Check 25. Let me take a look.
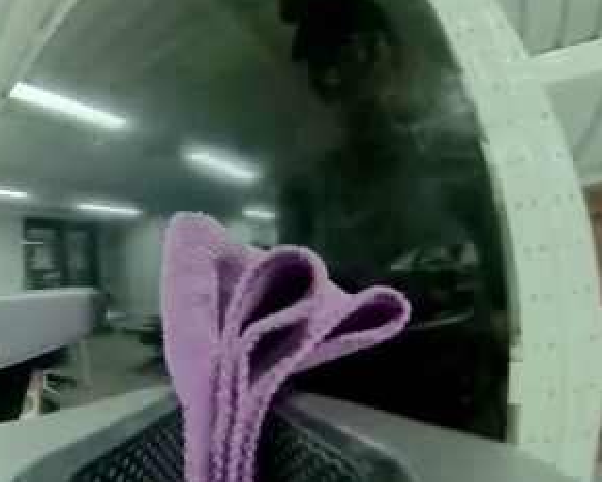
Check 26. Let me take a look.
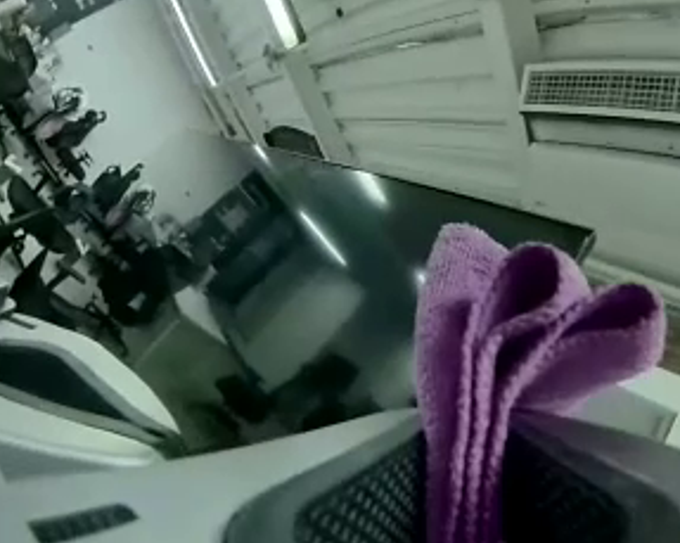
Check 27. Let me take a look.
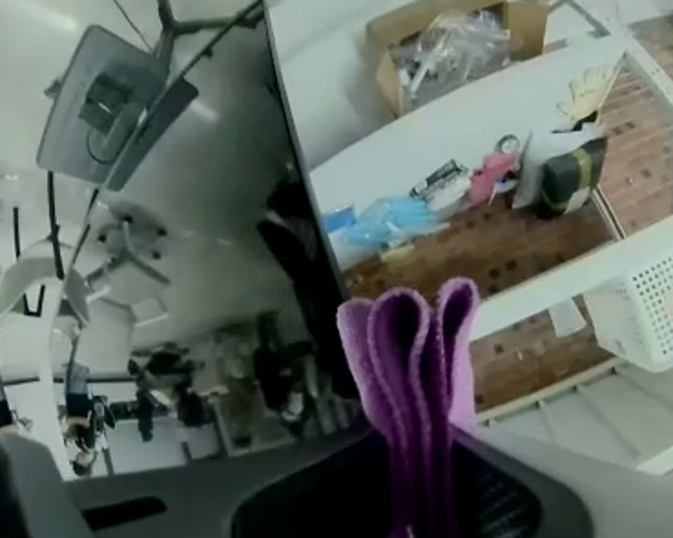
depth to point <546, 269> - 87.0 cm.
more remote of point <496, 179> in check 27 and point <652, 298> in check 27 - Point <496, 179> in check 27.
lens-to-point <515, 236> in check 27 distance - 94.6 cm.
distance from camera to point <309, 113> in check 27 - 92.4 cm.
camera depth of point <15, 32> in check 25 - 126.8 cm.
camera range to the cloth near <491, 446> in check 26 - 8.2 cm.
